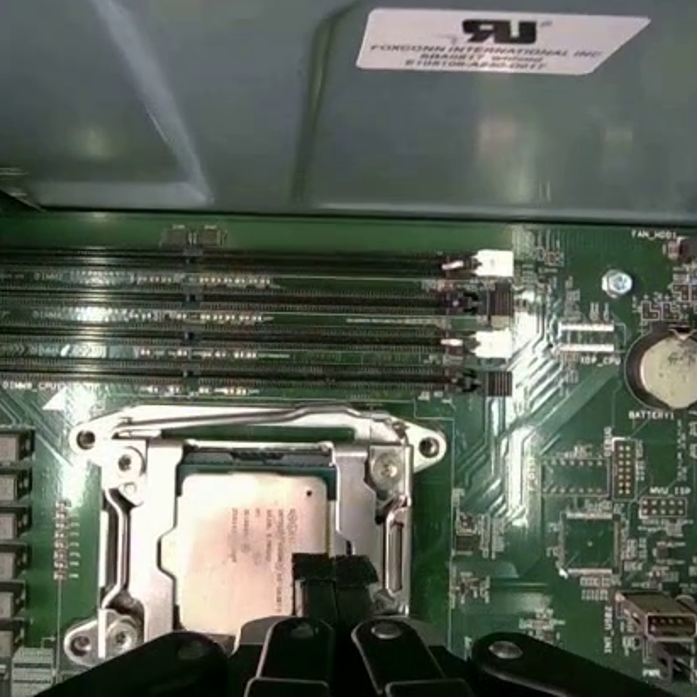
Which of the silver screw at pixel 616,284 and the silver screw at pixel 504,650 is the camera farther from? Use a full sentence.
From the camera's viewpoint, the farther of the silver screw at pixel 616,284 and the silver screw at pixel 504,650 is the silver screw at pixel 616,284.
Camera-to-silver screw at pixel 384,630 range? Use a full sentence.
Along the camera's viewing axis, the silver screw at pixel 384,630 is 11.1 centimetres out.
